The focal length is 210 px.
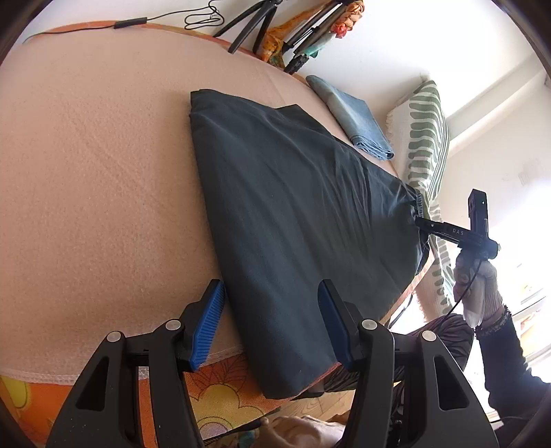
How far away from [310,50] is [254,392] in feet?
1.95

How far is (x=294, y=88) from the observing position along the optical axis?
42.4cm

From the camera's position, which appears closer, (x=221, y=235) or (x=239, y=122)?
(x=221, y=235)

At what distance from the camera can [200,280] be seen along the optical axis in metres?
0.13

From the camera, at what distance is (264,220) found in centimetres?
15.3

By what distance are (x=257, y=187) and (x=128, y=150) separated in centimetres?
11.0

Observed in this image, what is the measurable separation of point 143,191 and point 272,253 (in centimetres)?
10.2

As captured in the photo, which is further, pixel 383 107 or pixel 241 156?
pixel 383 107

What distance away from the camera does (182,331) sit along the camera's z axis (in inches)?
2.81

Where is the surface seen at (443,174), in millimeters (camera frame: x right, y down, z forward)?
(1014, -322, 921)

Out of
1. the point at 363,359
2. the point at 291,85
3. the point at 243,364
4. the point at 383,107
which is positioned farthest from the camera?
the point at 383,107

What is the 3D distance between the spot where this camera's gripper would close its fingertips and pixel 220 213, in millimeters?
57

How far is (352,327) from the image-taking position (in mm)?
75

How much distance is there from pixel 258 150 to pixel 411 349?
183 millimetres

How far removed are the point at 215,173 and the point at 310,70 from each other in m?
0.60

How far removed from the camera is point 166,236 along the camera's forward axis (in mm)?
125

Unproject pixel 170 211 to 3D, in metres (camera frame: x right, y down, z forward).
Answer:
(-0.070, -0.012, 0.134)

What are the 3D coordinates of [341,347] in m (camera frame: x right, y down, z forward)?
(0.028, 0.048, 0.073)

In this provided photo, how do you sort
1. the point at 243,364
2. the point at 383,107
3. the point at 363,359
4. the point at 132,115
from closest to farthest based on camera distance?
the point at 363,359 < the point at 243,364 < the point at 132,115 < the point at 383,107

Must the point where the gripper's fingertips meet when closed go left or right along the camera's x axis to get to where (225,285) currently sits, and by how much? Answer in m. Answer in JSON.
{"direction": "left", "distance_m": 0.029}

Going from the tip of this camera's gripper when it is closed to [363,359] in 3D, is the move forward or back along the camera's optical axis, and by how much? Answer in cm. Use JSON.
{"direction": "back", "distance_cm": 7.0}

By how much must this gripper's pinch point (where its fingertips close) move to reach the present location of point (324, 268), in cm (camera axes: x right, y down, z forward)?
(4.5, -0.1, 4.7)

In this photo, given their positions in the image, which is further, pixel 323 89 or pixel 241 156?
pixel 323 89

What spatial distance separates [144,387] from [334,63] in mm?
785

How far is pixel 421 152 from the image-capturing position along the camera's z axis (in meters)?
0.67

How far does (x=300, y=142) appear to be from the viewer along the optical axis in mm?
223

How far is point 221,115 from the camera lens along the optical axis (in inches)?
6.82
